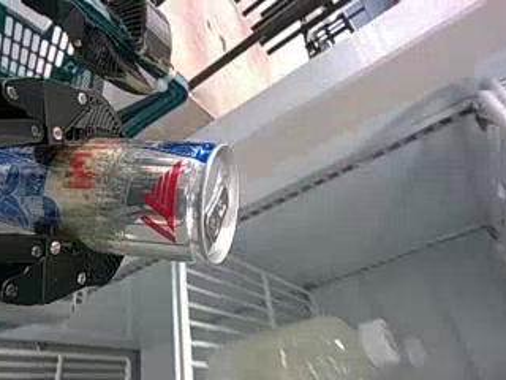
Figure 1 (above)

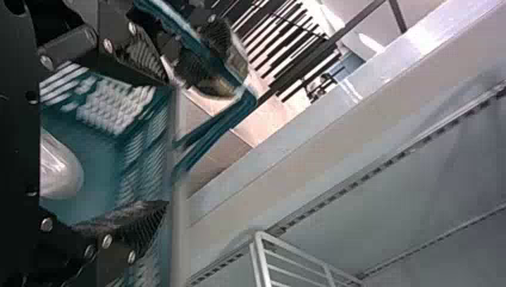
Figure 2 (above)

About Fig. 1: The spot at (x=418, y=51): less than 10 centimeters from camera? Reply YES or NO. NO.
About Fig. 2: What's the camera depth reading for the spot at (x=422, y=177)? 30.3 centimeters from the camera.
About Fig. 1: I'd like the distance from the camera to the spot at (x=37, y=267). About 11.5 centimeters.
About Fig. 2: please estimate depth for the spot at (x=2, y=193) Close to 7.1 centimeters.
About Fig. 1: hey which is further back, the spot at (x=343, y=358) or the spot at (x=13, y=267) Farther: the spot at (x=343, y=358)
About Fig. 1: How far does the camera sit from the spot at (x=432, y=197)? Estimated at 38.8 centimeters.
